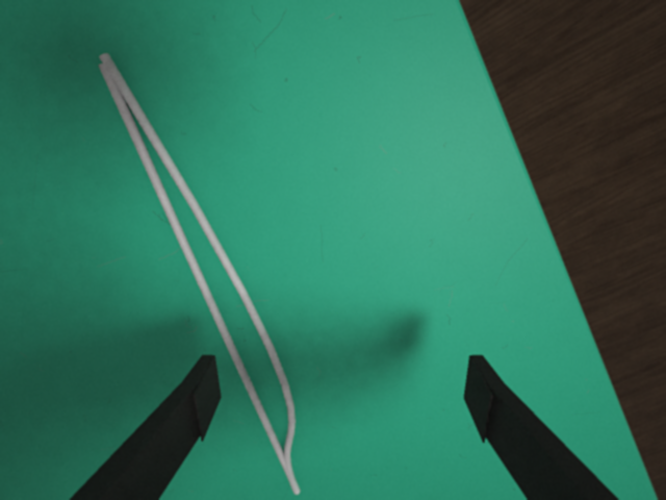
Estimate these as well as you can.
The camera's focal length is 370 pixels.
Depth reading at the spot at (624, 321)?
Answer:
1.211 m
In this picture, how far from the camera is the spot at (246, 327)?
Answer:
0.202 m
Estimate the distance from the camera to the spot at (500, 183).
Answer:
0.173 m
